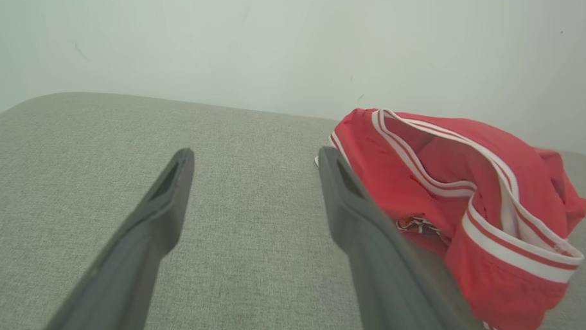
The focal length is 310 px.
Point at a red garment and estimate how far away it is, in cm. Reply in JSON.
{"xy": [475, 190], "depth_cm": 22.0}
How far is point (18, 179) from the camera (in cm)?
28.7
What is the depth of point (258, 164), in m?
0.345
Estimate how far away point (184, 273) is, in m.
0.224
